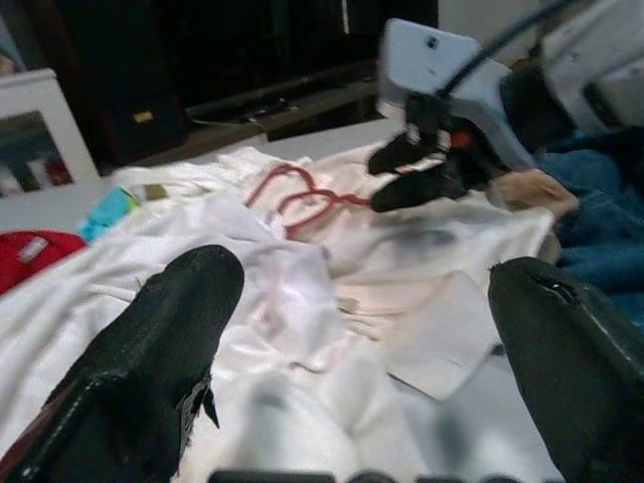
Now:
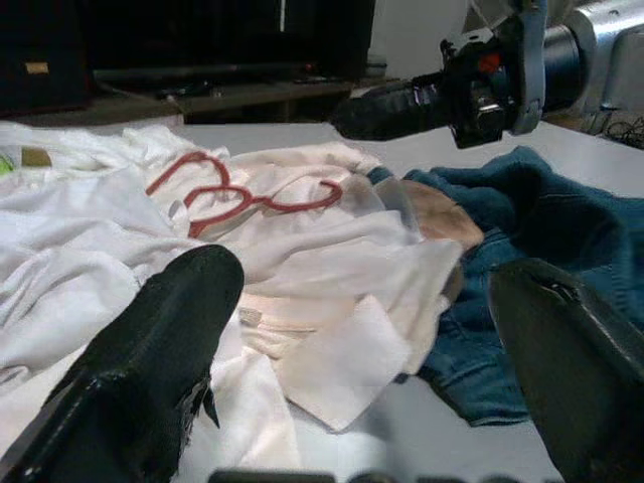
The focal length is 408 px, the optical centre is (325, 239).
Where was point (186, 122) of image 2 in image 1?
[270, 139]
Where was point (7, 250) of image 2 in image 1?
[149, 266]
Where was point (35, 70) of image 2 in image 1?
[143, 119]
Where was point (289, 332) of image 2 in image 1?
[385, 315]
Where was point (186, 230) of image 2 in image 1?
[282, 234]
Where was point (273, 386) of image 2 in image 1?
[374, 365]
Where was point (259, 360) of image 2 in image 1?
[359, 342]
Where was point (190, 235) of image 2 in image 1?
[287, 238]
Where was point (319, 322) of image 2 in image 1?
[413, 303]
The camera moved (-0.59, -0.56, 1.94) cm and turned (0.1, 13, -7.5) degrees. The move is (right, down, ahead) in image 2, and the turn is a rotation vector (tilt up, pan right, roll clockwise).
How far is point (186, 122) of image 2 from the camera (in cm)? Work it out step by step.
Same point in image 1: (270, 139)
Lens distortion: small
Without the rotation = (270, 139) rotated by (-0.1, -13, 7.5) degrees = (186, 121)
Parallax in y = 121 - 122 = -1 px, too small to triangulate
Depth: about 153.0 cm
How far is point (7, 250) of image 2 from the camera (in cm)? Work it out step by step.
Same point in image 1: (149, 266)
Lens distortion: small
Without the rotation = (149, 266) rotated by (-0.1, -13, 7.5) degrees = (23, 237)
Parallax in x = 23 - 7 = 16 px
Pixels from centre = 23 - 325 = -302 px
Depth = (focal length * move right - pixels from centre * move ahead) / parallax = (408 * (-0.59) - (-302) * 1.94) / 16 = (-240.72 - (-585.88)) / 16 = 345.16 / 16 = 21.6 cm
